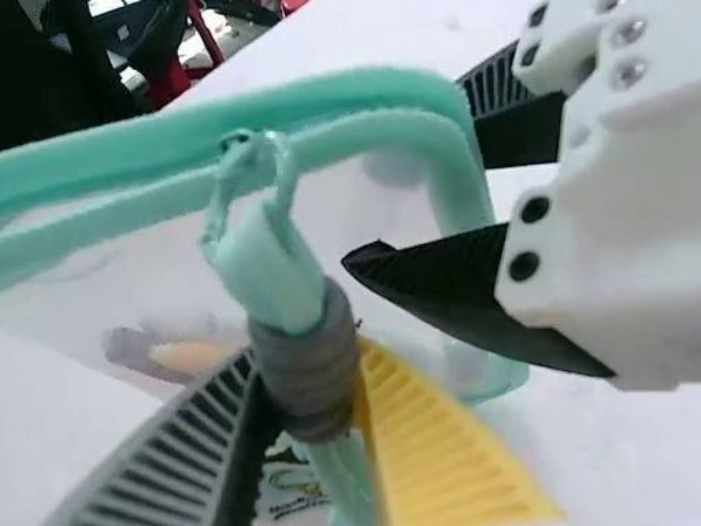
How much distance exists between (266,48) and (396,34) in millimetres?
119

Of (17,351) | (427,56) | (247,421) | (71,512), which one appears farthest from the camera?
(427,56)

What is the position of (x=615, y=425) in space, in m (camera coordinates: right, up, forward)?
(0.118, -0.072, 0.283)

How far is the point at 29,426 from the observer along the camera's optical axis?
346mm

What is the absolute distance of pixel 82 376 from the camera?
362 millimetres

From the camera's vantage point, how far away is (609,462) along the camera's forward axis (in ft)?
0.898

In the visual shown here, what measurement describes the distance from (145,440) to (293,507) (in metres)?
0.215

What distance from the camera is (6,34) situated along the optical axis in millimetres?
594

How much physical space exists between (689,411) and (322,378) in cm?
23.2

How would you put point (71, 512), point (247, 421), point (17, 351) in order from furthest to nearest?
point (17, 351) → point (247, 421) → point (71, 512)

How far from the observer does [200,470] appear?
0.089m

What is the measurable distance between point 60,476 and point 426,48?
39.7 cm

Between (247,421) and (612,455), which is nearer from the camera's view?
(247,421)

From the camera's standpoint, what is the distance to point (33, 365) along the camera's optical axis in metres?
0.374

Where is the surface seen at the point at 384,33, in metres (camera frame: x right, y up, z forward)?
(0.029, 0.197, 0.527)

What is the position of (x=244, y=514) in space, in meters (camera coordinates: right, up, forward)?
(-0.015, -0.036, 0.090)

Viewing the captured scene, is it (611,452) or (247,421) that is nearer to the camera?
(247,421)

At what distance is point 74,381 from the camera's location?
36.0 centimetres

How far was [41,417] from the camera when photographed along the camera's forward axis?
34.9 cm

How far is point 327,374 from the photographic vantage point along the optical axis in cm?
11.2

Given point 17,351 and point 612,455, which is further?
point 17,351

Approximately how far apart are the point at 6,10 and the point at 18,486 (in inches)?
18.65

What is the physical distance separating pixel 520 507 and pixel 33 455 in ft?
1.074
